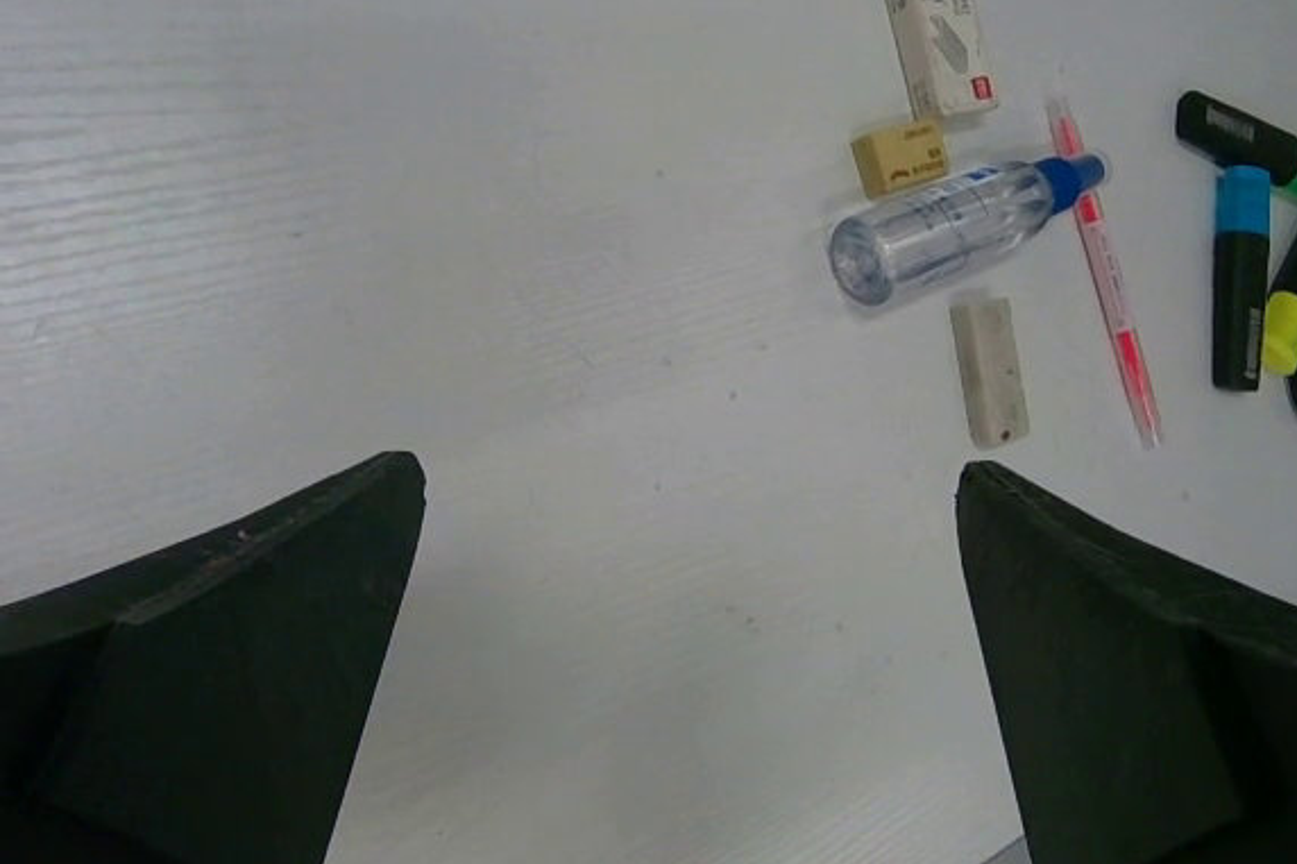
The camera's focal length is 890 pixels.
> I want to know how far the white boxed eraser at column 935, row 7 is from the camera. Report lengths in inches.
13
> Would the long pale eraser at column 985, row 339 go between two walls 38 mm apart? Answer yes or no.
yes
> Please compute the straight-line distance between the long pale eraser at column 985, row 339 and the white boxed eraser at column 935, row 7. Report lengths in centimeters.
12
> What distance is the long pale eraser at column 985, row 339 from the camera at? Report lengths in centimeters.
33
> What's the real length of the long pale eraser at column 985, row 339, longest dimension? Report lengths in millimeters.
54
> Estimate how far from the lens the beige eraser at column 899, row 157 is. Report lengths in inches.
12
